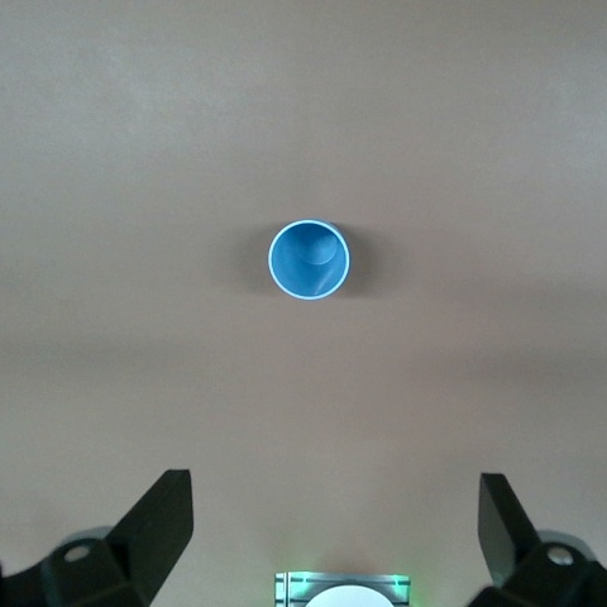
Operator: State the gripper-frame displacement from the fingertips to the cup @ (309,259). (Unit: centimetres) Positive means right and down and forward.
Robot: (-6.0, -6.5, 42.1)
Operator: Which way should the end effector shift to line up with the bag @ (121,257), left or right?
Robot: no bag in this image
